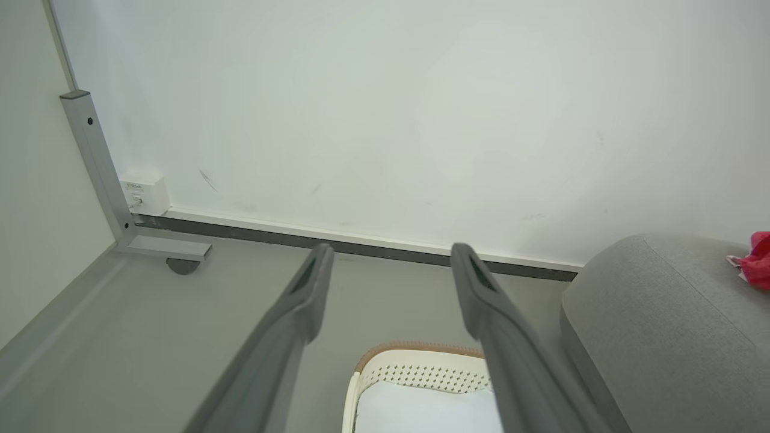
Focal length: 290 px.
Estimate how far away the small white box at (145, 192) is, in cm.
69.7
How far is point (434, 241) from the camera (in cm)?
82.3
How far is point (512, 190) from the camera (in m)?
0.734
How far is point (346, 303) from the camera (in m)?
0.697
